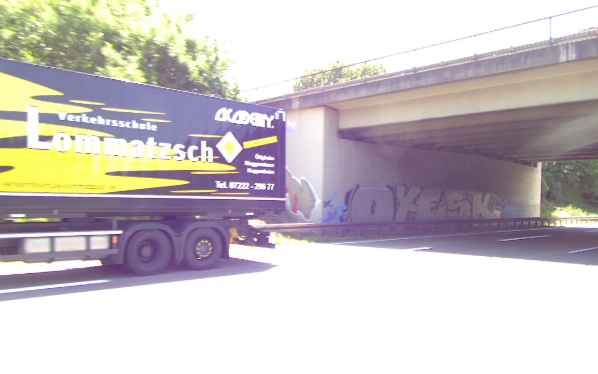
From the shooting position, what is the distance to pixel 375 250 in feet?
49.7

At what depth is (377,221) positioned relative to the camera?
72.1ft

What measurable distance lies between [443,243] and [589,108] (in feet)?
24.6

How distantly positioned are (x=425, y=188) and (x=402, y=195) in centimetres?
234

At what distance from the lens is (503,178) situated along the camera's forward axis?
35.8 meters

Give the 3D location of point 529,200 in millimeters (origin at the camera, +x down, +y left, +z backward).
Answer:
(1150, -19296, -39080)

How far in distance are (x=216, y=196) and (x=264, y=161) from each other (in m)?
1.60

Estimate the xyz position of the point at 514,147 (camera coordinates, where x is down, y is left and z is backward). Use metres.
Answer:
(-2.72, -15.59, -33.90)

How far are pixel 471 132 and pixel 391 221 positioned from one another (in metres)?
8.44

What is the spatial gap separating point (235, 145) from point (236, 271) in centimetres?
295

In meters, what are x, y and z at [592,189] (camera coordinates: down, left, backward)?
(0.33, -35.22, -56.53)

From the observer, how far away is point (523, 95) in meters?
17.3

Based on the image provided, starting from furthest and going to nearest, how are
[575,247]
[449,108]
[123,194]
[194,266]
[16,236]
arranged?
[449,108] → [575,247] → [194,266] → [123,194] → [16,236]

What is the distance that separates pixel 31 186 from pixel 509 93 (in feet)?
53.4

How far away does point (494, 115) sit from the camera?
2071cm

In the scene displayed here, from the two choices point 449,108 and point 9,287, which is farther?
point 449,108

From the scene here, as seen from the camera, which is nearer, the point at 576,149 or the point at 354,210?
the point at 354,210

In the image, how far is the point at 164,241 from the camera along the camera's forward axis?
1006 cm

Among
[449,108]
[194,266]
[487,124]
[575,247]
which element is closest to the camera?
[194,266]

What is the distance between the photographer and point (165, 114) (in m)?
9.84

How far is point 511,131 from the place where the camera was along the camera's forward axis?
2557 centimetres

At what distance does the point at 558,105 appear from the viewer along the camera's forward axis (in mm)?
19030
